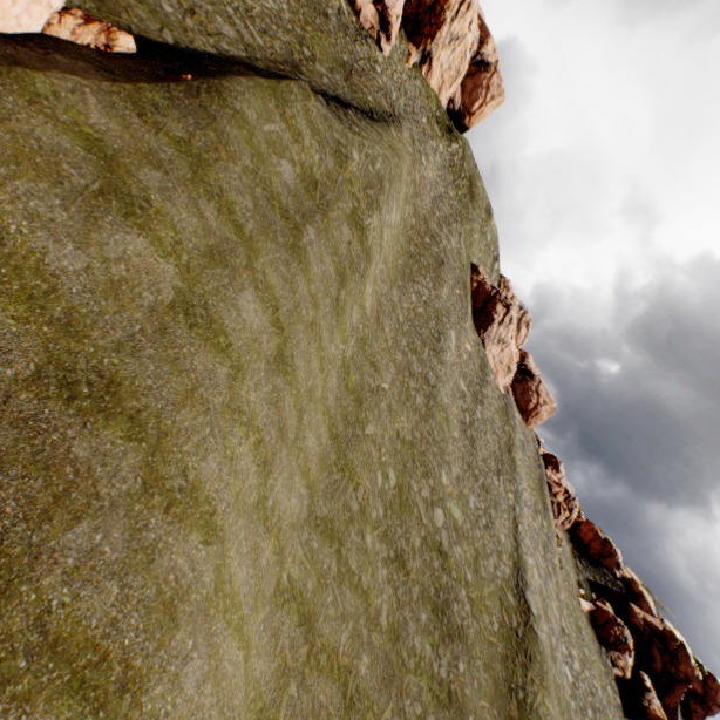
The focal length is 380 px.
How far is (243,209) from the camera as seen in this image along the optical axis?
44.2 ft

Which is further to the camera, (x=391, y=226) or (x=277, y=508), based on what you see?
(x=391, y=226)

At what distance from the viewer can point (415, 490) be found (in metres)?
24.2

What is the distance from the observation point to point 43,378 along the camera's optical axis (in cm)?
741

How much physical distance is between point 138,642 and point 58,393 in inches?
197

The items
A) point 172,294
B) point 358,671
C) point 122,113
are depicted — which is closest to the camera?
point 172,294

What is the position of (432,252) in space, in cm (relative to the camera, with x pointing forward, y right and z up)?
(3941, 762, 1128)

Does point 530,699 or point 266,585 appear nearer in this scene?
point 266,585

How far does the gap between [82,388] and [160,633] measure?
513 centimetres

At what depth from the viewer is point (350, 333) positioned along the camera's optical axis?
20.9 meters

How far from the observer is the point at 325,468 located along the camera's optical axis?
17257mm

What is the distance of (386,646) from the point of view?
17489 millimetres

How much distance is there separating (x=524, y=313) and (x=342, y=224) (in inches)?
2516

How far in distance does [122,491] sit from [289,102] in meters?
17.6

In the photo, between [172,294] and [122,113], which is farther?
[122,113]

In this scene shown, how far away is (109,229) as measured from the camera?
9012mm

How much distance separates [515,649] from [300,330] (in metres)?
27.2

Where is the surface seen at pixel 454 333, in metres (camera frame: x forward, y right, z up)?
(38.38, 9.72, 2.71)

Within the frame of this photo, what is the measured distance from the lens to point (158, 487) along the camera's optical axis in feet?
27.2

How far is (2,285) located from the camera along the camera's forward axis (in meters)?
7.29

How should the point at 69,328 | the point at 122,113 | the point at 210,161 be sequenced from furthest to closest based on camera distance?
the point at 210,161, the point at 122,113, the point at 69,328

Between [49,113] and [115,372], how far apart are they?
6.43 m

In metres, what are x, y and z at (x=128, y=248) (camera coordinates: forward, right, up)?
(9.23, -5.64, 2.73)
